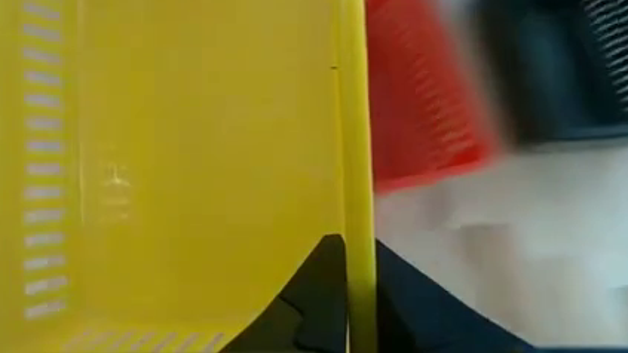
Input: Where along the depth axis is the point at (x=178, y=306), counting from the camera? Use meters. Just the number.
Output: 0.176
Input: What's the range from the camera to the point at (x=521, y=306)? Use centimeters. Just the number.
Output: 28.4
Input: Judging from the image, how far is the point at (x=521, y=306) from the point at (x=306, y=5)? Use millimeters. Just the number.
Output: 214
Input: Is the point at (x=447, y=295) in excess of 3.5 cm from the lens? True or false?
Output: True
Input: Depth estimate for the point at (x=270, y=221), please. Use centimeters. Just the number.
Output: 17.4
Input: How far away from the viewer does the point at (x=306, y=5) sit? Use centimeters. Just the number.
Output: 17.9
